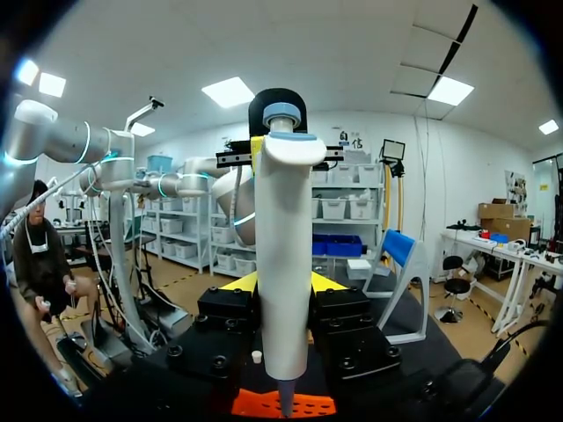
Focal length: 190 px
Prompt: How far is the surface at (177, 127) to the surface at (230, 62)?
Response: 2.24 m

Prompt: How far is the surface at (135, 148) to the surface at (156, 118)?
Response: 2.24 m

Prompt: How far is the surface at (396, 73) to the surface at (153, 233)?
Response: 4.81 m

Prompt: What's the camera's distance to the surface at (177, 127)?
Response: 3.11 m

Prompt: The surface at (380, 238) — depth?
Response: 2.33 m

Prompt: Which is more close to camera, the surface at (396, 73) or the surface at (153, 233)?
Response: The surface at (396, 73)

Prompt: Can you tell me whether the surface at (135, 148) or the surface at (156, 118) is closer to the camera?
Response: The surface at (156, 118)

